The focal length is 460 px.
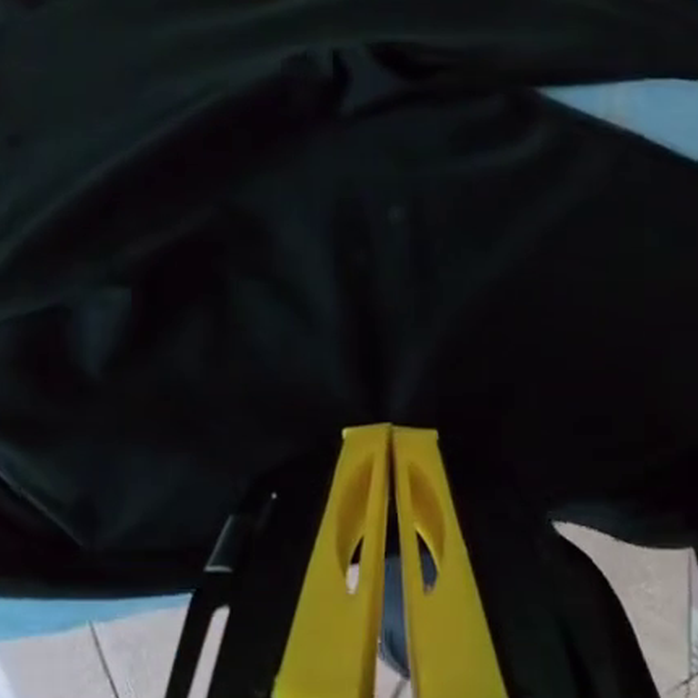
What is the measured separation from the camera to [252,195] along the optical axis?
268mm

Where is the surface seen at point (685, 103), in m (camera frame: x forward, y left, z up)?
(0.397, -0.361, 0.302)

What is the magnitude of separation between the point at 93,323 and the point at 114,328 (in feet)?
0.04

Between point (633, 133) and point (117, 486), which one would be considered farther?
point (633, 133)

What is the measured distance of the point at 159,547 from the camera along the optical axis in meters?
0.22

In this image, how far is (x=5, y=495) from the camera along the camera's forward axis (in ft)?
0.70

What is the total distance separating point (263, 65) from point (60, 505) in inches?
11.51

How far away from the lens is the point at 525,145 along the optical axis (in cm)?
31.6

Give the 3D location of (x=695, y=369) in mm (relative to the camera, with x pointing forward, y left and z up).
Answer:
(318, -290, -3)

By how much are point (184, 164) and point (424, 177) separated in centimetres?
14.8

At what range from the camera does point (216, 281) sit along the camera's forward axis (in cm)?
26.1

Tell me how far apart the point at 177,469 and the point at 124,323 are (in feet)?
0.28

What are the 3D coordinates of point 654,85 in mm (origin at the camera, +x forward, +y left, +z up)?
(391, -314, 307)

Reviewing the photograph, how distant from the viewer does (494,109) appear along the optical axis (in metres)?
0.32

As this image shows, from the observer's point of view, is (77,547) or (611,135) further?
(611,135)

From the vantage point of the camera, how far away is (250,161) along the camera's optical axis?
268 mm

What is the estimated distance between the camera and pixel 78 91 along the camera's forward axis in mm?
258

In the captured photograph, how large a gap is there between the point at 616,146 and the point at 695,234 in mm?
109

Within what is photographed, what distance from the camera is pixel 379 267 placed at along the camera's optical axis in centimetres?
28.2

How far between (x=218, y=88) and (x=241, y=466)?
0.23 meters

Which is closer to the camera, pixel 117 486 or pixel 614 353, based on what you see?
pixel 117 486
